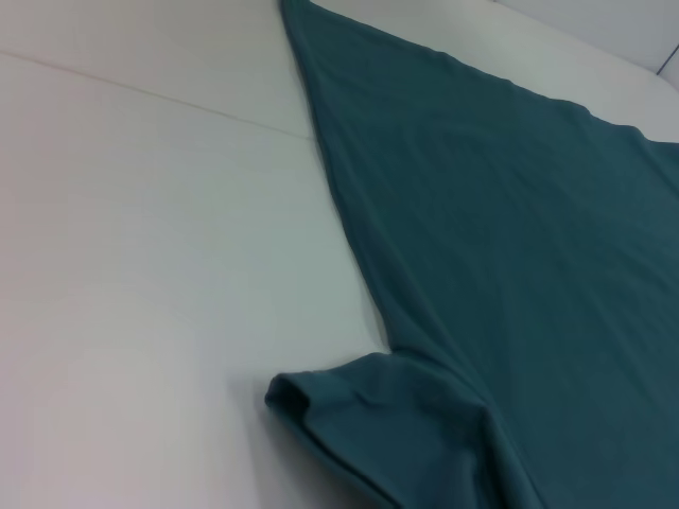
- Which object, the spot at 85,464 or the spot at 202,103, has more distance to the camera?
- the spot at 202,103
- How far is the spot at 85,464 to the spot at 81,413 (mm)?
- approx. 19 mm
- whats closer to the camera the spot at 81,413 or the spot at 345,53
- the spot at 81,413
- Is the spot at 492,347 less than 500 mm away from where the picture was taken? Return a boolean.
- true
